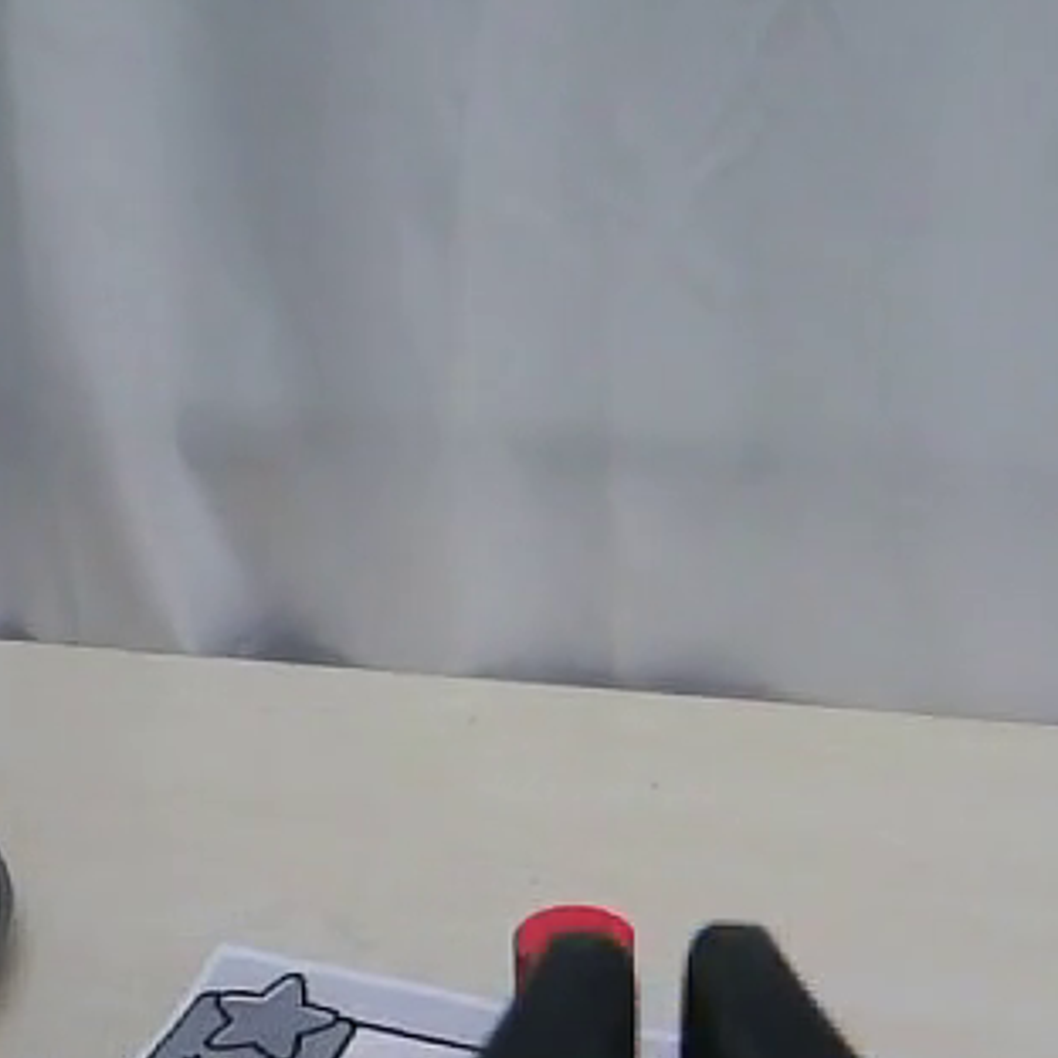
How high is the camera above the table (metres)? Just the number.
0.303
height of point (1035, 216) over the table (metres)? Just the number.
0.211
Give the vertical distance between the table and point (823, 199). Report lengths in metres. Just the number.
0.215
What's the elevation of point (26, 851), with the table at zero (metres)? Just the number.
0.000
